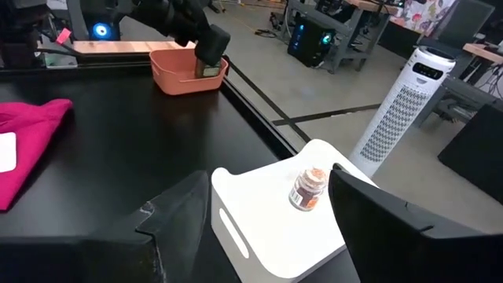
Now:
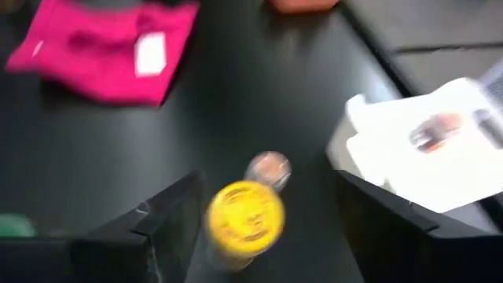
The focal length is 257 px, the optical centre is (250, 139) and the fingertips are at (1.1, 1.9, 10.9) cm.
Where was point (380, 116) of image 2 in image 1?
[249, 184]
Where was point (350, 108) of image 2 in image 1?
[214, 181]
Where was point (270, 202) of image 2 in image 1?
out of view
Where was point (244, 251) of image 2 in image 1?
out of view
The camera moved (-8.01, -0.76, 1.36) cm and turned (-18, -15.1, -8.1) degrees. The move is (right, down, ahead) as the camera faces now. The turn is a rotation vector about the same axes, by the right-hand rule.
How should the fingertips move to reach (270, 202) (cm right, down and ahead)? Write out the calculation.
Match in image 1: out of view, so can't triangulate
Depth by eye ~ 17.8 cm
Right of the camera = (x - centre x) * depth / focal length = (270 - 250) * 17.8 / 257 = 1.4 cm
Down from the camera = (y - centre y) * depth / focal length = (202 - 139) * 17.8 / 257 = 4.4 cm
From the fingertips = (right, down, depth) - fingertips = (1.4, 4.4, 17.8) - (1.1, 1.9, 10.9) = (0.3, 2.5, 6.9) cm
Is that point where the fingertips would close? no
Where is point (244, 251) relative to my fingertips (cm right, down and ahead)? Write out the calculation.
Match in image 1: out of view, so can't triangulate
Depth by eye ~ 16.0 cm
Right of the camera = (x - centre x) * depth / focal length = (244 - 250) * 16.0 / 257 = -0.4 cm
Down from the camera = (y - centre y) * depth / focal length = (251 - 139) * 16.0 / 257 = 7.0 cm
From the fingertips = (right, down, depth) - fingertips = (-0.4, 7.0, 16.0) - (1.1, 1.9, 10.9) = (-1.5, 5.1, 5.1) cm
Is that point where the fingertips would close? no
